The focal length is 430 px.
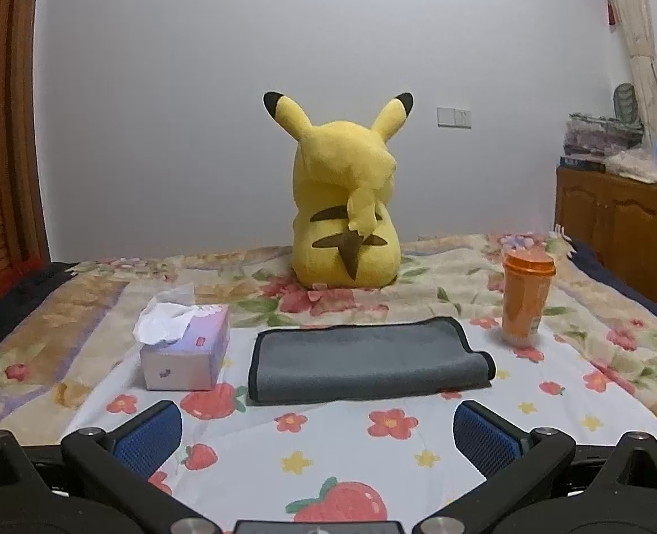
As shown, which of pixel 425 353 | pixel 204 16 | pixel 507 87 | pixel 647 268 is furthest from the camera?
pixel 507 87

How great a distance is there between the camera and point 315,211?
0.903 metres

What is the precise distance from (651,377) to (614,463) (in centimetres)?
60.7

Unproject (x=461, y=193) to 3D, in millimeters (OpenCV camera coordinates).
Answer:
(635, -361, 1940)

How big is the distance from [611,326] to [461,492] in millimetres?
578

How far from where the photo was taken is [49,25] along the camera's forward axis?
146.9 cm

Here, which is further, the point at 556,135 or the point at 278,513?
the point at 556,135

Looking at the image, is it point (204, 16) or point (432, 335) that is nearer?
point (432, 335)

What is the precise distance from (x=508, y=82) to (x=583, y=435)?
74.33 inches

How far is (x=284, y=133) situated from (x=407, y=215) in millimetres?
675

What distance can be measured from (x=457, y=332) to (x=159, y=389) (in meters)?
0.428

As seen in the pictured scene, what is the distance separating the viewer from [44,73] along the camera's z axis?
1536 mm

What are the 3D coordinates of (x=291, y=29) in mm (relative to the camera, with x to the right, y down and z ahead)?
(-157, -1048, 1651)

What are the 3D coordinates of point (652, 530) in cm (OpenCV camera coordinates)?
(5.4, 4.1, 4.4)

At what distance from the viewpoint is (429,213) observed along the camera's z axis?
1952 millimetres

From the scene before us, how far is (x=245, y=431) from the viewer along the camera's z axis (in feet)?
1.351

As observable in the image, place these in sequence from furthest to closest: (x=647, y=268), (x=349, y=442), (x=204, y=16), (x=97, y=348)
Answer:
(x=204, y=16) → (x=647, y=268) → (x=97, y=348) → (x=349, y=442)

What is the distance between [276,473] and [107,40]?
197.5cm

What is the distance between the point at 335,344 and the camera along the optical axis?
0.591 metres

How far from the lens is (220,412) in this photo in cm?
44.4

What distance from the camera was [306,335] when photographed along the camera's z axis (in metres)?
0.621

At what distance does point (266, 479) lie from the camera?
1.128ft

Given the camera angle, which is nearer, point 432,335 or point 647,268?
point 432,335
